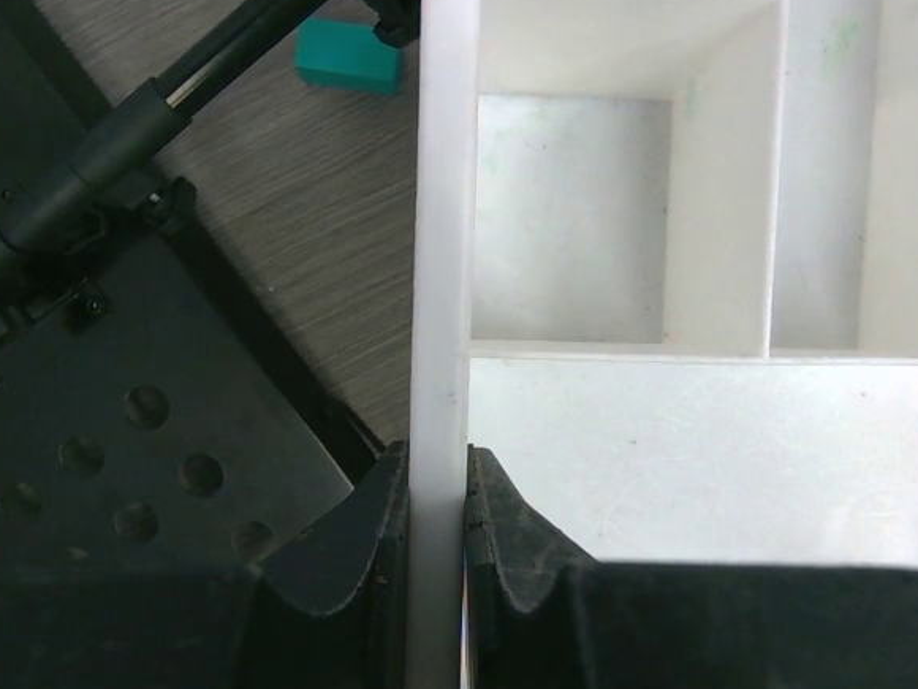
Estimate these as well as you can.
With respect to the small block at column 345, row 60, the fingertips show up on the right side of the frame.
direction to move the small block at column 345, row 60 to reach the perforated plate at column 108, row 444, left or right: left
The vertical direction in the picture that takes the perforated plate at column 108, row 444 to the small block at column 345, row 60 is up.
